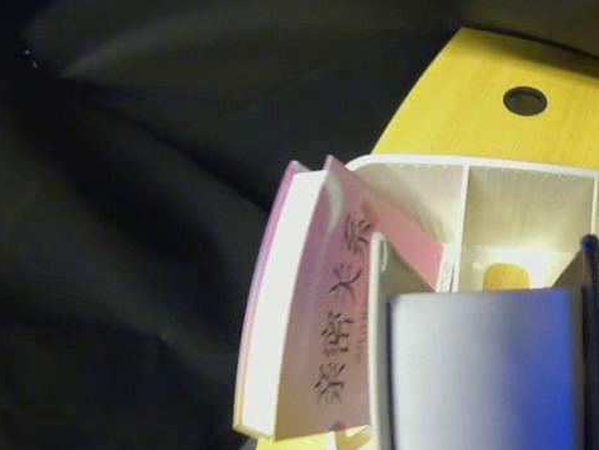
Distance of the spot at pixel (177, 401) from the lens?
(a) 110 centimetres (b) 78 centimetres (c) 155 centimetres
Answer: b
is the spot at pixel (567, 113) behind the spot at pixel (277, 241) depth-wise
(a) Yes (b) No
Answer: a
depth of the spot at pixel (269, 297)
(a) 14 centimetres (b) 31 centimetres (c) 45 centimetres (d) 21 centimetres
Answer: d
